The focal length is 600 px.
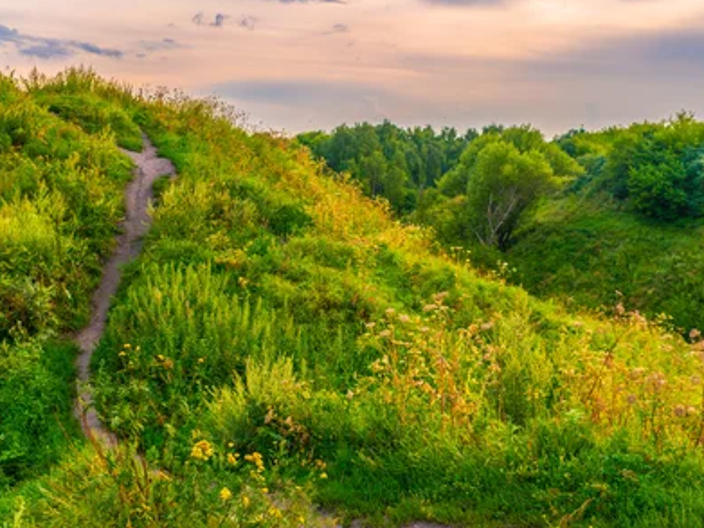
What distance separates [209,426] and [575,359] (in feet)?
16.0

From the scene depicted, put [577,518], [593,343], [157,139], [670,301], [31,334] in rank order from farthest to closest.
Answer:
[670,301] → [157,139] → [593,343] → [31,334] → [577,518]

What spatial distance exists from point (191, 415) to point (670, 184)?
121 ft

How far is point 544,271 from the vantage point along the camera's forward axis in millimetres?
40346

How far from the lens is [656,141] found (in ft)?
135

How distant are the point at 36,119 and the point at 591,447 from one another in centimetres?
1373

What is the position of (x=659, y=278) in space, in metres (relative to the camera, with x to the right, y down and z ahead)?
(15.59, 0.74, 32.67)

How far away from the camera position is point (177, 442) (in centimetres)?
631

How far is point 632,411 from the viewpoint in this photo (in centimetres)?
616

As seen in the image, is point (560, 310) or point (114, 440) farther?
point (560, 310)

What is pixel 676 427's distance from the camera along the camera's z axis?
596cm

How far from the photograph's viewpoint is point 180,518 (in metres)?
3.62

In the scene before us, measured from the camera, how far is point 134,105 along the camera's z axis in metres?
19.0

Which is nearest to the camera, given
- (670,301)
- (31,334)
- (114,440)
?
(114,440)

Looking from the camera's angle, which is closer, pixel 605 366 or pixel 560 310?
pixel 605 366

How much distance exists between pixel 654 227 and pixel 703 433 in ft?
114

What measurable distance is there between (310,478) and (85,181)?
888cm

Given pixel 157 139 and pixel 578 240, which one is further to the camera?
pixel 578 240

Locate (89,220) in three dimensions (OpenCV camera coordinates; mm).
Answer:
(-4969, -818, 10952)

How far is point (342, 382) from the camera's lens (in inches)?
314

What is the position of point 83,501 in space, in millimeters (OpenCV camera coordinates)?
(-1784, 1581, 3838)

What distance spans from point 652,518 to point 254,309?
19.0ft

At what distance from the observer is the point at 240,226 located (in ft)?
38.9
